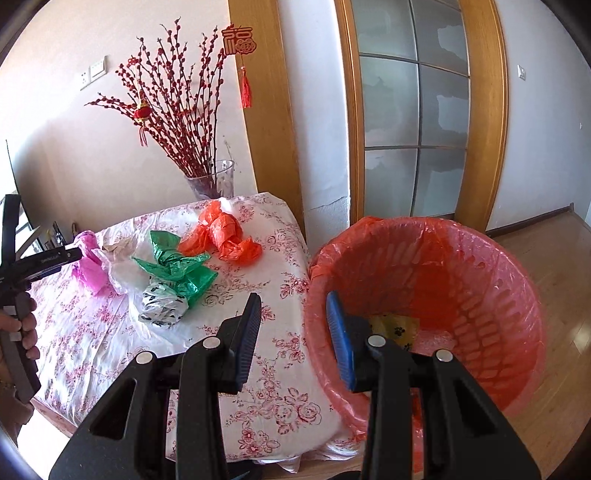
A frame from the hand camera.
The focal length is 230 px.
Find the black-and-white wrapper. Give the pixel, then the depth in millimetres.
<163, 306>, 196 mm
At which pixel can you see a red-lined trash basket, and how far away, in millimetres?
<481, 297>, 247 mm
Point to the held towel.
Held towel not visible
Estimate how far from the lens the green bag is.
252 mm
